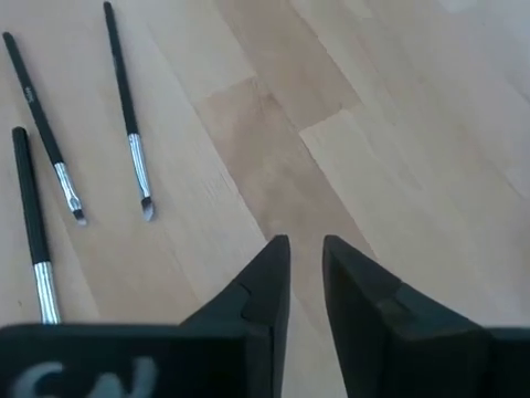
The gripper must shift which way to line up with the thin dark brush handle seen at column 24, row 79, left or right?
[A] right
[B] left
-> B
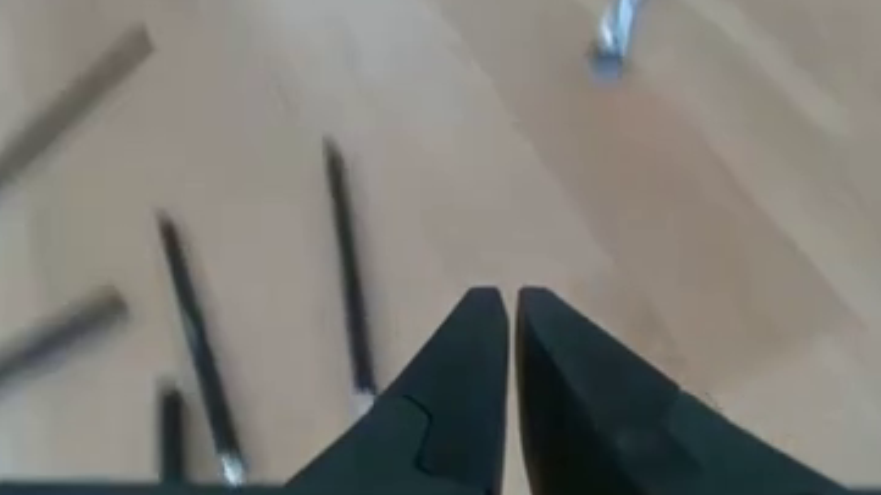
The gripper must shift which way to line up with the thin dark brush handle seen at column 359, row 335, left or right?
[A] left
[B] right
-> A
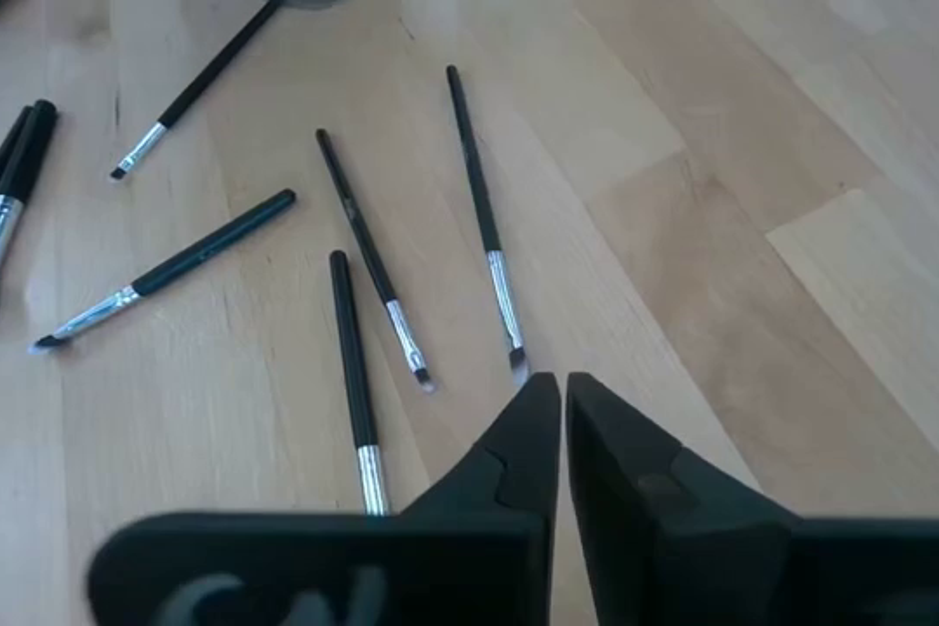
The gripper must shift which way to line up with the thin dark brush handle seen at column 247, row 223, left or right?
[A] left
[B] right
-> A
